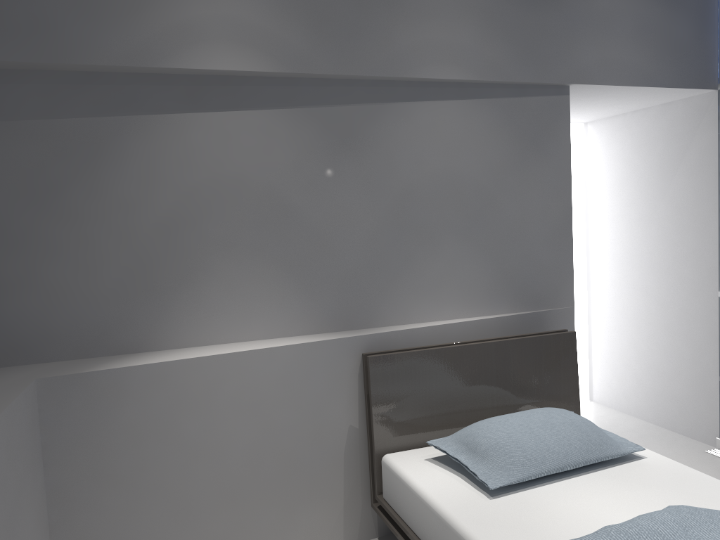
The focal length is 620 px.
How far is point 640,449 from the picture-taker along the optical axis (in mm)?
2383

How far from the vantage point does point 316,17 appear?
2.57m

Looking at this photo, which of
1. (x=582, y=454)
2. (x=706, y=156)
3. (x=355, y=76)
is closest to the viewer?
(x=582, y=454)

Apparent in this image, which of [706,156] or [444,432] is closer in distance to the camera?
[444,432]

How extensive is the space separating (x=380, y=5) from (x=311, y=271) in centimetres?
118

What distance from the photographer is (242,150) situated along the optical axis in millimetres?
2579

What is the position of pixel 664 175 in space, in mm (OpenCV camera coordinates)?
(1841, -571, 3765)

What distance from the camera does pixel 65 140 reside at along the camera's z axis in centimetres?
236

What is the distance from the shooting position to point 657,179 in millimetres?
3825

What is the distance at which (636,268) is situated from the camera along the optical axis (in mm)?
4035

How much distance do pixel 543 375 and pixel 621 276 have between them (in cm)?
166

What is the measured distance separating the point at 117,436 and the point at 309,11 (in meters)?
1.82

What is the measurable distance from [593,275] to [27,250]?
11.8 feet

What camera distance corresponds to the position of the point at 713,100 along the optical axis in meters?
3.41

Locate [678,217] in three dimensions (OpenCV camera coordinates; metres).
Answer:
(1.89, -0.31, 3.69)

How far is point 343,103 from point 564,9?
3.99 ft

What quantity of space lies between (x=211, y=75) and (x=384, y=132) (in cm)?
78

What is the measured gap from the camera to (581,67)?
3056 millimetres

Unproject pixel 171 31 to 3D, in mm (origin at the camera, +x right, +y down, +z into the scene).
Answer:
(-719, -907, 2376)

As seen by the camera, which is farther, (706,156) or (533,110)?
(706,156)

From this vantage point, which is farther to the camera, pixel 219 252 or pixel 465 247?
pixel 465 247

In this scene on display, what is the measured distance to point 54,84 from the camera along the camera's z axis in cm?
234

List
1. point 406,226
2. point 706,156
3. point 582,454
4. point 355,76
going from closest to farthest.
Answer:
point 582,454 → point 355,76 → point 406,226 → point 706,156
